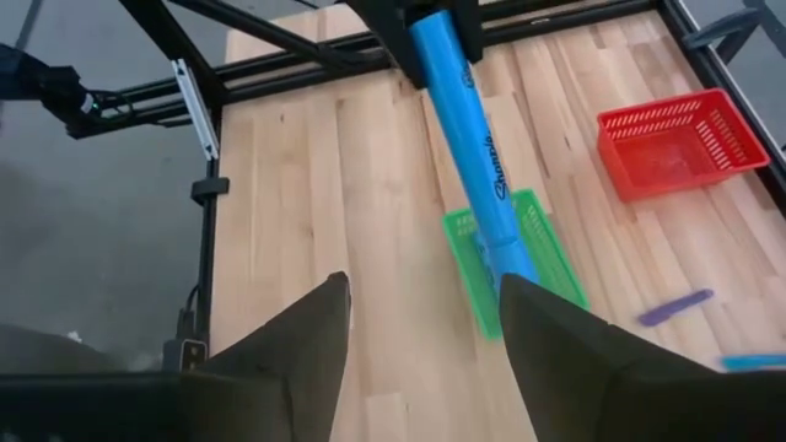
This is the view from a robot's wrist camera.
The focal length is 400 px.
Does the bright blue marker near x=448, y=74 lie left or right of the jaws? right
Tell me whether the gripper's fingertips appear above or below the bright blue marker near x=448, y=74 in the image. below
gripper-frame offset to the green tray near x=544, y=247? 16.9 cm to the right, then 13.1 cm down, then 32.5 cm forward
